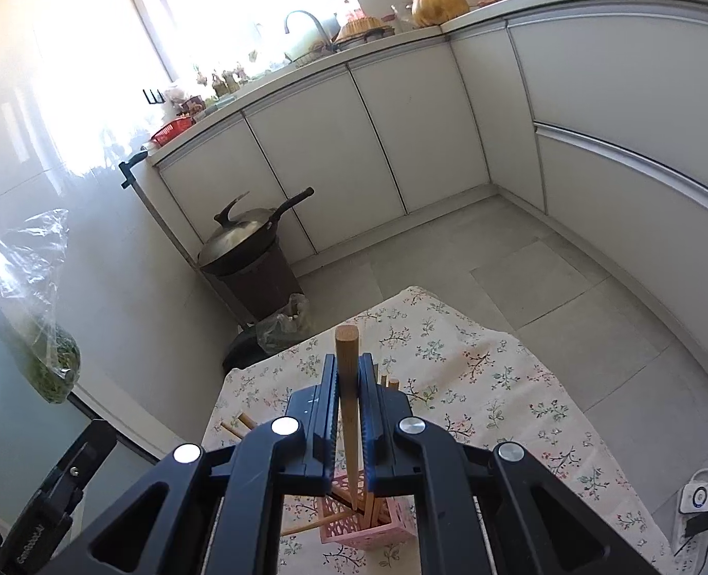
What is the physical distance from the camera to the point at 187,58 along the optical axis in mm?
1241

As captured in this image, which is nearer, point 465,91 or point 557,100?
point 557,100

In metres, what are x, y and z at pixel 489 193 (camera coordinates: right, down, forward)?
(0.598, -0.413, 1.271)

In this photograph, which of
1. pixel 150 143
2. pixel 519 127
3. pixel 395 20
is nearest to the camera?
pixel 519 127

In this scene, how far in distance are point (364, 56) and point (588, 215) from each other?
0.888 meters

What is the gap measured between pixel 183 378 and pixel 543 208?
1253mm

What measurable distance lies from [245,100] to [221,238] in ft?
1.634

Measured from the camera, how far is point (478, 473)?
6.2 cm

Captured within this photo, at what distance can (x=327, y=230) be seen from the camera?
126.3 cm

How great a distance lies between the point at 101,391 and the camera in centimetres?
39.1

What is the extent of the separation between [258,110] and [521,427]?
1.151m

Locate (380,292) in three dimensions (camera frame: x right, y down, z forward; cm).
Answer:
(9.3, 1.8, 110.6)

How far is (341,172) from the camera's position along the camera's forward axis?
1134mm

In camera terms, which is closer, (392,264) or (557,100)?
(557,100)

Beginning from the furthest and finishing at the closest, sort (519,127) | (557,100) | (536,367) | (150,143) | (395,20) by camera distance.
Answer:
1. (395,20)
2. (150,143)
3. (519,127)
4. (557,100)
5. (536,367)

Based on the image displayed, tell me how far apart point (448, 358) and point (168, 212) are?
3.526ft

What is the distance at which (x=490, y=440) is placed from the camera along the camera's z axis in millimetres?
338

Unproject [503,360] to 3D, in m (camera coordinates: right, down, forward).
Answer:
(0.220, 0.107, 0.423)

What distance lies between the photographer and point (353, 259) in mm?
1346

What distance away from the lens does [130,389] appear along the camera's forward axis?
0.570 meters

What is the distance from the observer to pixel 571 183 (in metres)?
0.704

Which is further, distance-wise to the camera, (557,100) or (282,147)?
(282,147)

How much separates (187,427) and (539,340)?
94.2cm
